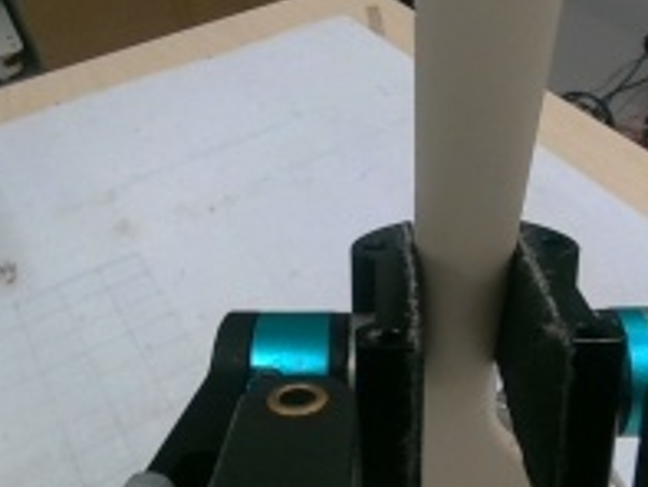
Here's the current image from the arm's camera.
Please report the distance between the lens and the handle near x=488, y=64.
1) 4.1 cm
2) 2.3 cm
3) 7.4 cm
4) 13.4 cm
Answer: 3)
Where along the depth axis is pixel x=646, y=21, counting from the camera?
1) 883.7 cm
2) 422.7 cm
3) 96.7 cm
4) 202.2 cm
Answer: 4)
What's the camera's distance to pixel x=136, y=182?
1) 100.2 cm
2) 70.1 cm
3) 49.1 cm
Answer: 3)
